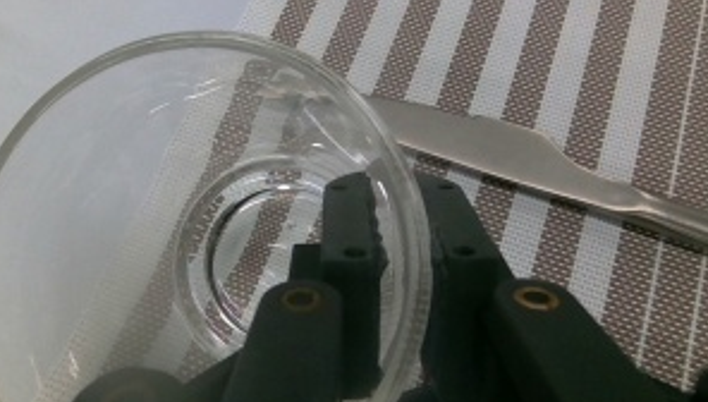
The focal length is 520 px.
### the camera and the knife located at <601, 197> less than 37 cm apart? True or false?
True

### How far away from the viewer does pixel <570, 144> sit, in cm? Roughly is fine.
About 17 cm

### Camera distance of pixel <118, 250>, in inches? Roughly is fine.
About 7 in

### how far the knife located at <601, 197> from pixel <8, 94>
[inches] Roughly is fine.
About 9 in

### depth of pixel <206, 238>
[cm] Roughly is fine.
About 17 cm

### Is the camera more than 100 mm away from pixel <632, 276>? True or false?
True

